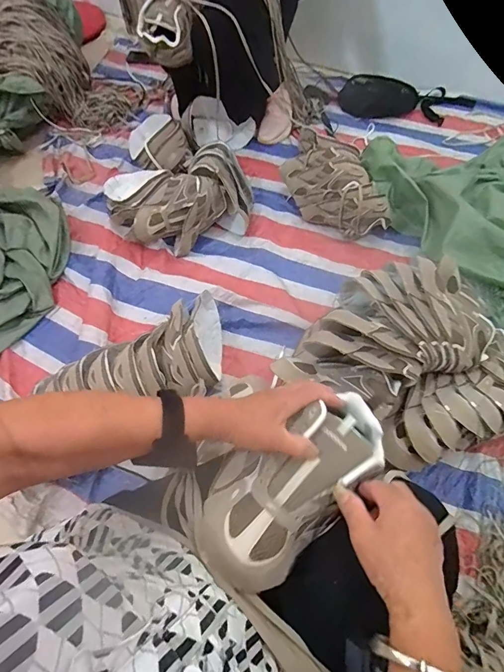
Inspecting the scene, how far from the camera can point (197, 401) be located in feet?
1.319

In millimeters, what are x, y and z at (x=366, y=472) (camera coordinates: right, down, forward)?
(120, 144, 401)

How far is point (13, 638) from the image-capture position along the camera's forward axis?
17.5cm

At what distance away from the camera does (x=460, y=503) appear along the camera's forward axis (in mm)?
767

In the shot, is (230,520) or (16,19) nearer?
(230,520)

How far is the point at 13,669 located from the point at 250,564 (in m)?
0.232

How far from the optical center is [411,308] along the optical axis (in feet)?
2.301

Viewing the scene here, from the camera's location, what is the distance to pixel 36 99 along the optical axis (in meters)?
1.292

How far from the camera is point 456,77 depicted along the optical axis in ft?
4.614

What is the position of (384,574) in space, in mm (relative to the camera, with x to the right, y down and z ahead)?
(106, 191, 304)

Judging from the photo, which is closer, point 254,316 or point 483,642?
point 483,642

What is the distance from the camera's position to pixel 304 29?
1.534 metres

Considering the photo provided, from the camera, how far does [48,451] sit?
31.5 centimetres

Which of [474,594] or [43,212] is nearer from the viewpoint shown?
[474,594]

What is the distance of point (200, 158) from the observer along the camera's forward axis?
111.5 centimetres

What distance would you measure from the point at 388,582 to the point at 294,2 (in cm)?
153.5

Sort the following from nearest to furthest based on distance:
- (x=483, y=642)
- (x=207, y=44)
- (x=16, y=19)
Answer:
(x=483, y=642) → (x=207, y=44) → (x=16, y=19)

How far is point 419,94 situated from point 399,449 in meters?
1.366

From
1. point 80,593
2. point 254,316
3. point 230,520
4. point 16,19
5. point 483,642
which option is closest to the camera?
point 80,593

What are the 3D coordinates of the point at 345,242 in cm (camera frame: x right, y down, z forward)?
(27.4, -27.4, 111.2)

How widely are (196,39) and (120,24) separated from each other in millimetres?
988

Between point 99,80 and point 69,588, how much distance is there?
1.905 m

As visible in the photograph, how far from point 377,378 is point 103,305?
693 mm
